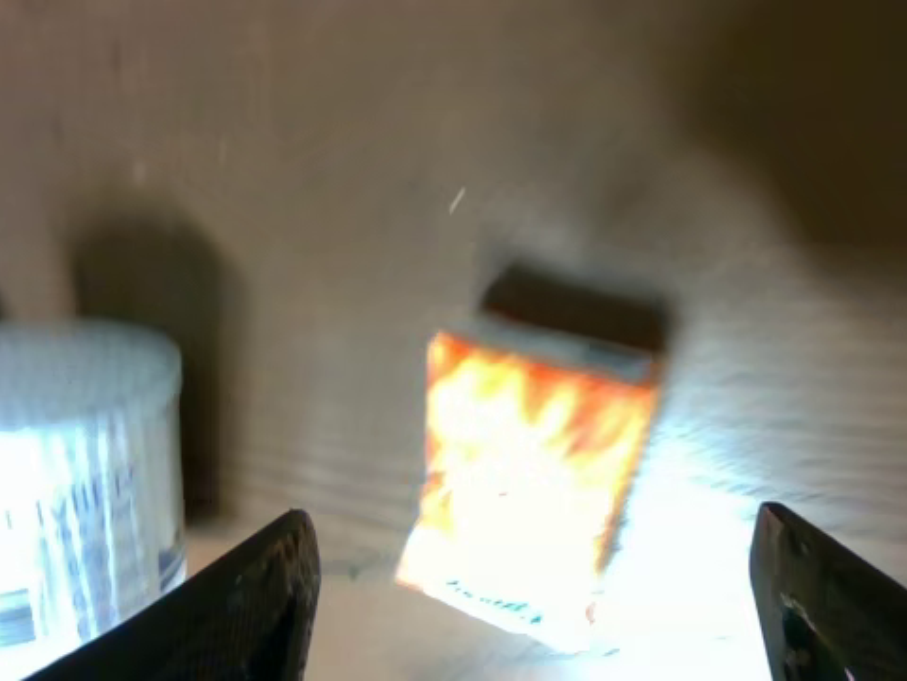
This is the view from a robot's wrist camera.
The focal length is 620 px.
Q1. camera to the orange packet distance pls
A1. 13.4cm

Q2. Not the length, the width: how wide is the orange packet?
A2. 4.5cm

